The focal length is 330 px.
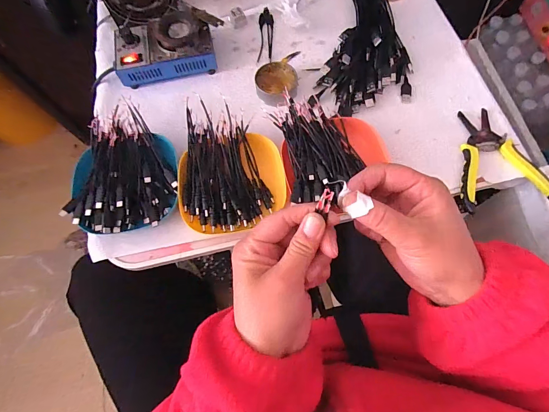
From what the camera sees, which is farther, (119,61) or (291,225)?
(119,61)

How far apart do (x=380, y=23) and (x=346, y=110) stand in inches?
6.86

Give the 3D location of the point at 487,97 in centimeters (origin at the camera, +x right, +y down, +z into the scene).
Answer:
(32.1, -16.4, 47.8)

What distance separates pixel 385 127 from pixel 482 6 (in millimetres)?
631

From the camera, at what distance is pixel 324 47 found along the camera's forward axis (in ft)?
1.766

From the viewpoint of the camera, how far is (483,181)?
0.432 meters

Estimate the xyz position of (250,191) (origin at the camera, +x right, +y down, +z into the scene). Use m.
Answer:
(-0.031, -0.019, 0.435)

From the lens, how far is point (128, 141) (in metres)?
0.454

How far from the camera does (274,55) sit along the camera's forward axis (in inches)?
21.30

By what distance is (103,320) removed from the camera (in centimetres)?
46.0

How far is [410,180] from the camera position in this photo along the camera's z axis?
0.815 ft

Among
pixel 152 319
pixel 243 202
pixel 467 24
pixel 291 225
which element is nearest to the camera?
pixel 291 225

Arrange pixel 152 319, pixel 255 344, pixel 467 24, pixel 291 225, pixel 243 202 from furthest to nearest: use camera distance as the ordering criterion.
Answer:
pixel 467 24, pixel 152 319, pixel 243 202, pixel 291 225, pixel 255 344

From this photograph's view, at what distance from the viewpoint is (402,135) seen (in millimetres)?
470

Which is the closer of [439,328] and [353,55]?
[439,328]

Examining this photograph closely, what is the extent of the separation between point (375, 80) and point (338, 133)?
0.376 ft

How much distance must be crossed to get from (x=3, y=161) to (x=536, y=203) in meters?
1.416

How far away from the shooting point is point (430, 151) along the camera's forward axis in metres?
0.457

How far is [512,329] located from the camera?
8.84 inches

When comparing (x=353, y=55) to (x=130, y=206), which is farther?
(x=353, y=55)

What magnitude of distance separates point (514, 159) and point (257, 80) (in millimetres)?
384

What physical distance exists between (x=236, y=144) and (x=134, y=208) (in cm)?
15.8

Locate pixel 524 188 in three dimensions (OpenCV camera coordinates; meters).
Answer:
(0.374, -0.026, 0.476)
